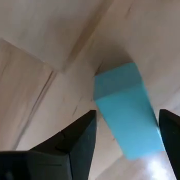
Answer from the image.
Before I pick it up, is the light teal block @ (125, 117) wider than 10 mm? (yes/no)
Yes
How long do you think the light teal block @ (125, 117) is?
68 mm
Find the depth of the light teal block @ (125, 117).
103 mm
